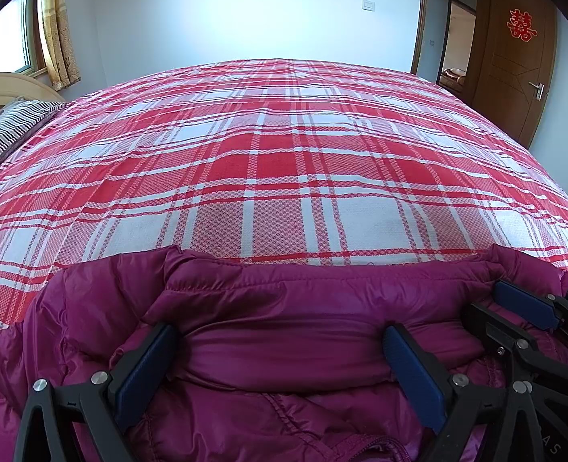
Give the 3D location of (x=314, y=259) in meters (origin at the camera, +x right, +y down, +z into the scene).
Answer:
(0.018, 0.016, 0.141)

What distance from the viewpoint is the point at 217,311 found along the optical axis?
0.102 meters

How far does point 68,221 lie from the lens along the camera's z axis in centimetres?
16.8

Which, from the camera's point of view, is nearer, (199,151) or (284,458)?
(284,458)

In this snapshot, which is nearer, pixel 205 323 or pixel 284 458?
pixel 284 458

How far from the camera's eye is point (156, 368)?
80mm

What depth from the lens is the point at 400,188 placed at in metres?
0.185

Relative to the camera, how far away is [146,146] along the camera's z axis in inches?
9.93

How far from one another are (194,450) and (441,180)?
0.869ft

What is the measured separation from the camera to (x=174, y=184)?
19.4 cm

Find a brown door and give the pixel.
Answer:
[514, 57]

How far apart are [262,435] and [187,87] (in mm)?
586

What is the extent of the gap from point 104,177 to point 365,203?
25.9cm

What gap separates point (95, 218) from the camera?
0.169 m

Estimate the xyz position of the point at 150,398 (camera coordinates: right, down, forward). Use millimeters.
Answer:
(-52, 64, 70)

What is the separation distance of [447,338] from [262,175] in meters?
0.170

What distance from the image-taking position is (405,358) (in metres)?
0.081

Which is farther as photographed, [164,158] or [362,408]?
[164,158]
